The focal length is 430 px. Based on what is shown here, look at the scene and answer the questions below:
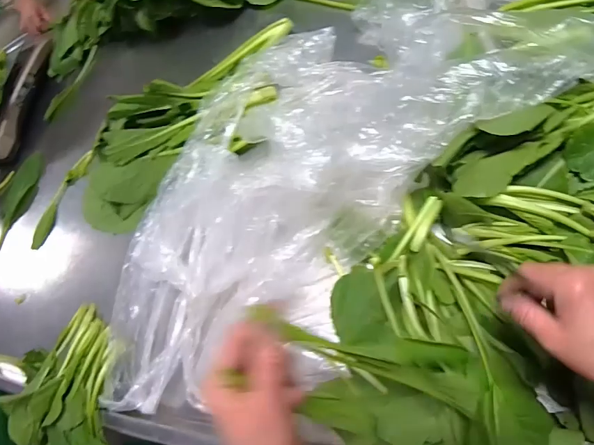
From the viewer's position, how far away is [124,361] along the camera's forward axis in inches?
19.15

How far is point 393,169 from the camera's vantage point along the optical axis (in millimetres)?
411

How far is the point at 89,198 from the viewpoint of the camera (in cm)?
56.1

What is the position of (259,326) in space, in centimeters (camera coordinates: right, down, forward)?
(-2.5, 6.3, 26.1)

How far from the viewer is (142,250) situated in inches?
19.41

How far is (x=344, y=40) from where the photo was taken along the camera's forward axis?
24.10 inches

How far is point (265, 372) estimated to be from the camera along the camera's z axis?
10.07 inches

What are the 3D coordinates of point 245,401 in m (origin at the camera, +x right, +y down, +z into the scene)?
(-0.036, 0.108, 0.251)

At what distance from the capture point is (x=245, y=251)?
441 mm

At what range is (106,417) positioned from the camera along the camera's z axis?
19.00 inches

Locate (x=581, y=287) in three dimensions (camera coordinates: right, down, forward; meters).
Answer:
(0.178, 0.038, 0.226)

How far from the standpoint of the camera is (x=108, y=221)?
1.910 feet
